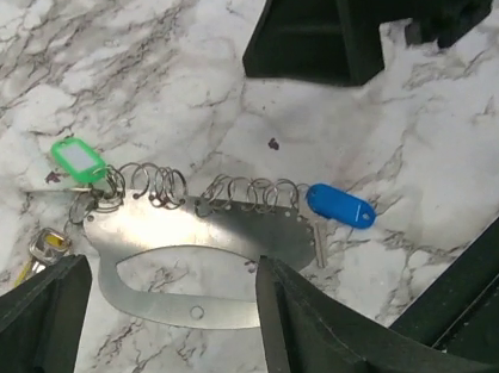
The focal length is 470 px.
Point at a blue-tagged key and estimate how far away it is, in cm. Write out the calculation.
Position in the image: (330, 203)
Opposite edges: (307, 193), (374, 220)
Size in the image = √((374 - 307)² + (220 - 193)²) = 72 px
True size ≈ 5.0 cm
Depth = focal length · true size / size in the image = 470 · 5.0 / 72 = 32.6 cm
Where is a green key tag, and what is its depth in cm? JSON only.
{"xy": [75, 156], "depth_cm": 29.3}
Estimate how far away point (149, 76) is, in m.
0.339
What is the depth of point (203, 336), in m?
0.278
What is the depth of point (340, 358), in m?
0.077
